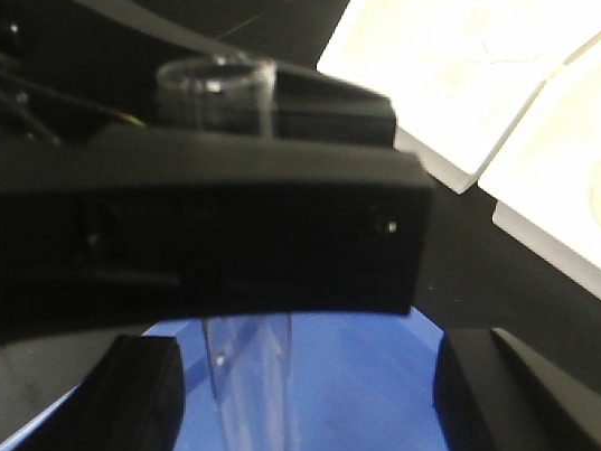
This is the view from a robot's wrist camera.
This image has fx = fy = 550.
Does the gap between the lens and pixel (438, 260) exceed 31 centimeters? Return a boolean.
True
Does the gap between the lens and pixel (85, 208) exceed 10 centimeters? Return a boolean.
False
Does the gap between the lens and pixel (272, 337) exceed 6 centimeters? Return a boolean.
True
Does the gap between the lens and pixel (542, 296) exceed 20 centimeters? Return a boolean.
True
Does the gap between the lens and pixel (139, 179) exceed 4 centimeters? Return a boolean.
True
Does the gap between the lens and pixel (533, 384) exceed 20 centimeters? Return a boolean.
False
